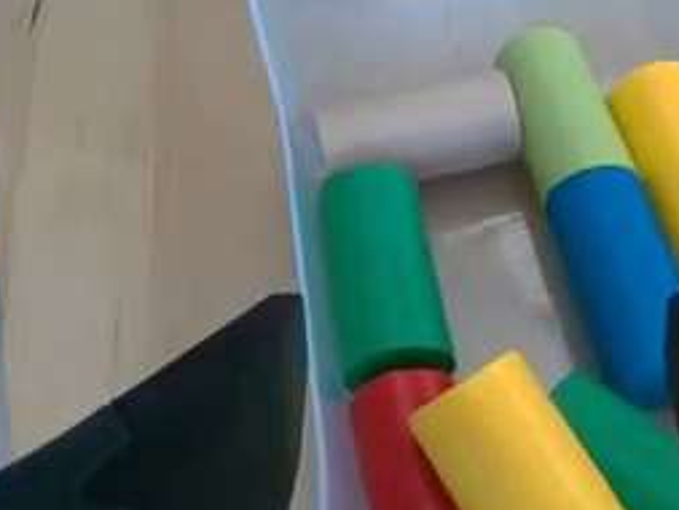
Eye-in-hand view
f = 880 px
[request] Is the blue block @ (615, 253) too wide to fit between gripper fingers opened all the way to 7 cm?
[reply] no
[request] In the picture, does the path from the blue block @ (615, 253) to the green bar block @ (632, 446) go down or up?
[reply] down
